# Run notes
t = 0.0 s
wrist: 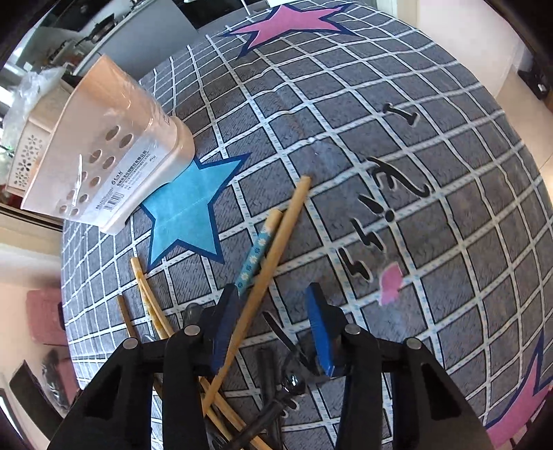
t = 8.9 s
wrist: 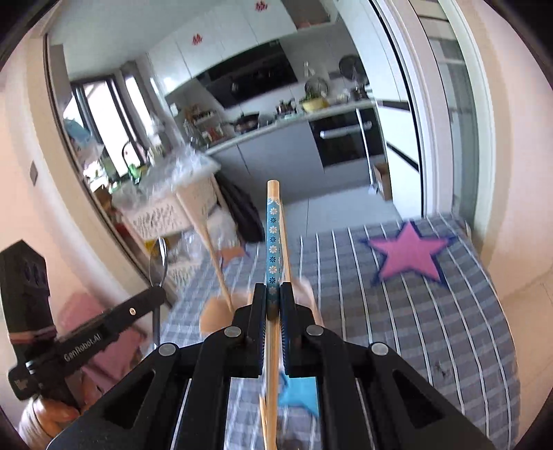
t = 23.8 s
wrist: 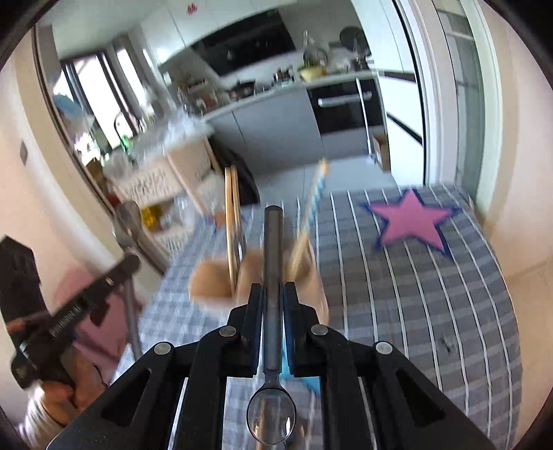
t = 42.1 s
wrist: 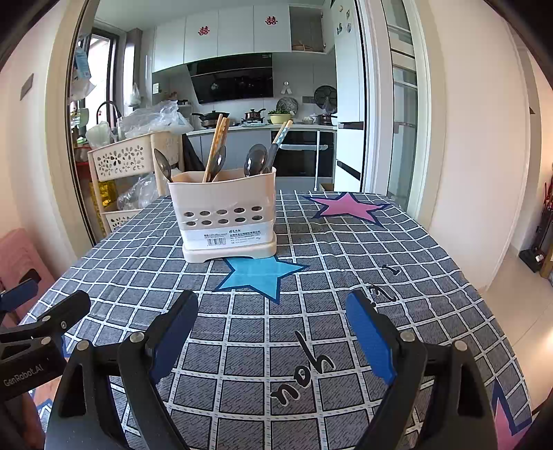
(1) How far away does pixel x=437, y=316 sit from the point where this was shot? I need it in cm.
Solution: 19.4
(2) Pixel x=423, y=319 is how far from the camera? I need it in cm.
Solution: 19.8
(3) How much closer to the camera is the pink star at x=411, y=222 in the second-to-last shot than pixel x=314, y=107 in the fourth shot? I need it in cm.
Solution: 175.6
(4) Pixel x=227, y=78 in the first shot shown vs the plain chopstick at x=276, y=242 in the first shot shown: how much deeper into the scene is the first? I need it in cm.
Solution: 6.5
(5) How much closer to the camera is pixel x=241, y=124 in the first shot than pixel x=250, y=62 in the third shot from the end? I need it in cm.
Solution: 135.1
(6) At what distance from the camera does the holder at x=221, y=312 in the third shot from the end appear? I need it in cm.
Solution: 30.0
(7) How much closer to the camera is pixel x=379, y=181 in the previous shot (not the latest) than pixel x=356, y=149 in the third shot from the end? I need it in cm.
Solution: 24.0
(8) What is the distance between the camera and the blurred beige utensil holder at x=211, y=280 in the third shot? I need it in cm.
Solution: 28.6
